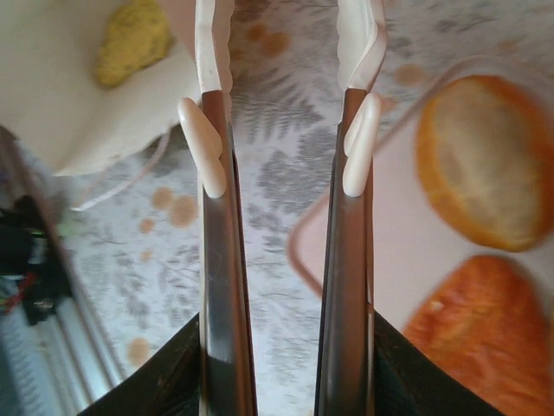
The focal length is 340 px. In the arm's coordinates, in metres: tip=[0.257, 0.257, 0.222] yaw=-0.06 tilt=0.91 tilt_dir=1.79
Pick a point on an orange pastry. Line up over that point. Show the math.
Orange pastry: pixel (486, 160)
Where the gripper would land: (285, 324)
Error right in the picture ≈ 0.098 m
Error up in the picture ≈ 0.113 m
Picture right, in the arm's axes = (cos(yaw), sin(yaw)) = (cos(-0.06), sin(-0.06)) = (0.998, -0.060)
Picture up, in the arm's axes = (-sin(yaw), cos(yaw)) = (0.060, 0.998)
Move = error right × picture right + error up × picture up = 0.098 × (0.998, -0.060) + 0.113 × (0.060, 0.998) = (0.105, 0.107) m
Goal = tip + move = (0.257, 0.257) + (0.105, 0.107) = (0.362, 0.364) m
Length of the move = √(0.105² + 0.107²) = 0.150 m
Already lined up (within 0.02 m)? 0.150 ≥ 0.02, so no
